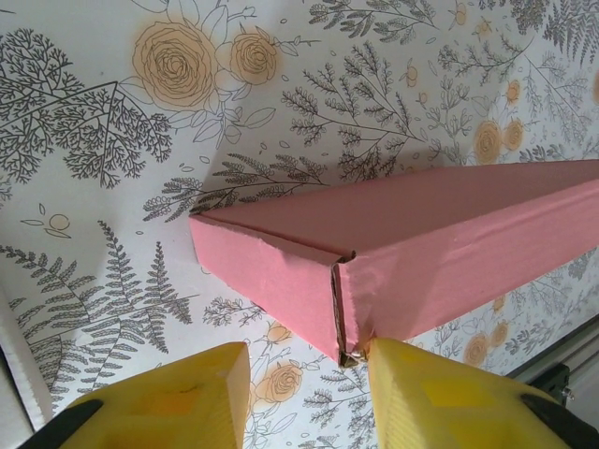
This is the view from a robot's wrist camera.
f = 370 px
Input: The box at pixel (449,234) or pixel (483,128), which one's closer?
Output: The box at pixel (449,234) is nearer.
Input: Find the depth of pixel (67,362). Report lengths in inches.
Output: Pixel (67,362) sits about 6.8 in away.
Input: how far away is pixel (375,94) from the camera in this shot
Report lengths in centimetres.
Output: Approximately 24.2 cm.
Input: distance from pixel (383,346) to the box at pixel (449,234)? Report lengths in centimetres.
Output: Straight line: 3.7 cm.
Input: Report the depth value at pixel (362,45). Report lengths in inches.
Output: Roughly 9.1 in.
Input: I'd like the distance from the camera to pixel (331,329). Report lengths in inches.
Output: 3.6 in or so.
